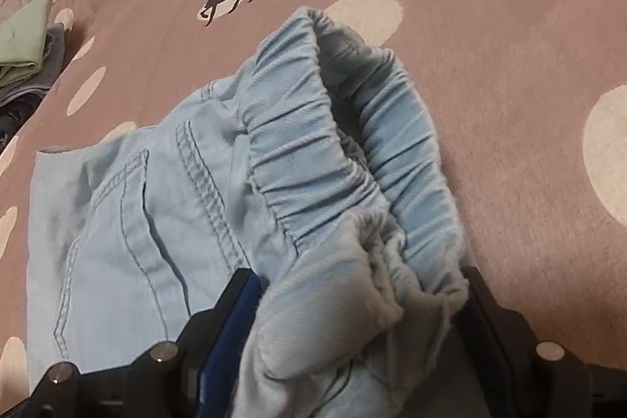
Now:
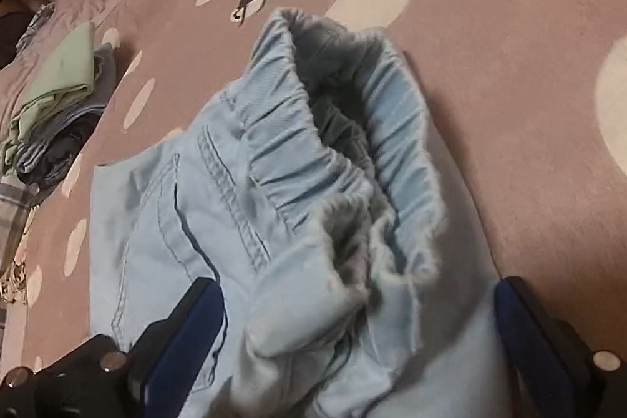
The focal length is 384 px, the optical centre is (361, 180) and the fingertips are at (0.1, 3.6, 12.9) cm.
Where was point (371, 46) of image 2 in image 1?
[383, 63]
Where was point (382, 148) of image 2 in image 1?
[384, 168]
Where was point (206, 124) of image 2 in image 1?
[188, 121]
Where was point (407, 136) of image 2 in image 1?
[418, 158]
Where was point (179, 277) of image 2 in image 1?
[139, 288]
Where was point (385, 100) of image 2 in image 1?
[389, 120]
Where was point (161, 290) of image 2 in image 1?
[115, 301]
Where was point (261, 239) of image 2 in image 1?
[245, 250]
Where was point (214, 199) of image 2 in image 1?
[190, 203]
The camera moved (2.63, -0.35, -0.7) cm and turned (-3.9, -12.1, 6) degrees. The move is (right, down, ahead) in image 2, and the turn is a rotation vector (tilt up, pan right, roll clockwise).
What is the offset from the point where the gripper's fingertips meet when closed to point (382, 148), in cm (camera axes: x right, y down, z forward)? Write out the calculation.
In image 1: (384, 168)
Lens distortion: small
Corrected for the turn = (384, 168) rotated by (3.9, 12.1, -6) degrees = (465, 134)
Shift in x = 465 - 382 = 83 px
Pixels from centre = 465 - 361 = 104 px
Depth = (focal length × move right - pixels from centre × move ahead) / shift = (384 × 2.63 - 104 × (-0.7)) / 83 = (1009.92 - (-72.8)) / 83 = 1082.72 / 83 = 13.0 cm
Right of the camera = (x - centre x) × depth / focal length = (382 - 361) × 13.0 / 384 = 0.7 cm
Down from the camera = (y - centre y) × depth / focal length = (148 - 180) × 13.0 / 384 = -1.1 cm
Offset = (right, down, depth) - fingertips = (0.7, -1.1, 13.0) - (0.1, 3.6, 12.9) = (0.6, -4.7, 0.1) cm
Between the fingers? no
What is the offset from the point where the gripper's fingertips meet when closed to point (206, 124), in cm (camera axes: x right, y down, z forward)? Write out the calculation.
In image 1: (188, 121)
Lens distortion: significant, but it mostly cancels in the depth
Corrected for the turn = (188, 121) rotated by (3.9, 12.1, -6) degrees = (271, 112)
Shift in x = 271 - 206 = 65 px
Pixels from centre = 271 - 361 = -90 px
Depth = (focal length × move right - pixels from centre × move ahead) / shift = (384 × 2.63 - (-90) × (-0.7)) / 65 = (1009.92 - 63) / 65 = 946.92 / 65 = 14.6 cm
Right of the camera ≈ -6.3 cm
Down from the camera ≈ -2.3 cm
Offset = (right, down, depth) - fingertips = (-6.3, -2.3, 14.6) - (0.1, 3.6, 12.9) = (-6.4, -5.9, 1.7) cm
Between the fingers? no
